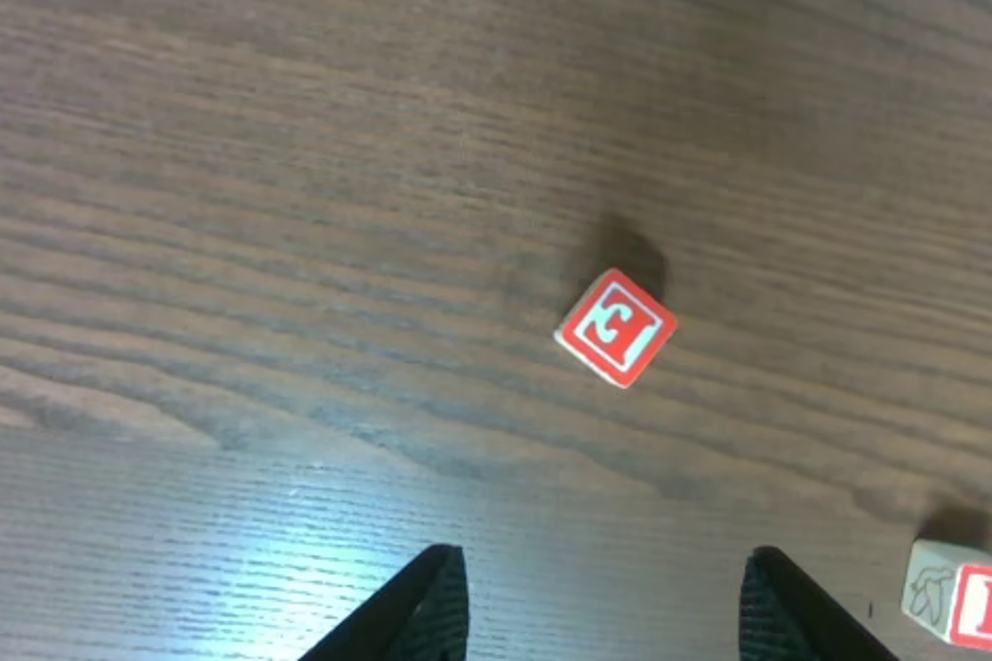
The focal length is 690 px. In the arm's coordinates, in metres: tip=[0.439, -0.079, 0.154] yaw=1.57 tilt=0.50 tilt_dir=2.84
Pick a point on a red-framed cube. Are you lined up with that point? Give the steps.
Red-framed cube: pixel (619, 326)
Spot straight below the gripper: (525, 439)
Error right in the image ≈ 0.029 m
Error up in the image ≈ 0.041 m
Image right, in the arm's axes = (cos(yaw), sin(yaw)) = (cos(1.57), sin(1.57)) = (0.001, 1.000)
Image up, in the arm's axes = (-sin(yaw), cos(yaw)) = (-1.000, 0.001)
Move = error right × image right + error up × image up = 0.029 × (0.001, 1.000) + 0.041 × (-1.000, 0.001) = (-0.041, 0.029) m
Goal = tip + move = (0.439, -0.079) + (-0.041, 0.029) = (0.398, -0.050) m
Length of the move = √((-0.041)² + 0.029²) = 0.050 m
Lined up (within 0.02 m)? 0.050 ≥ 0.02, so no
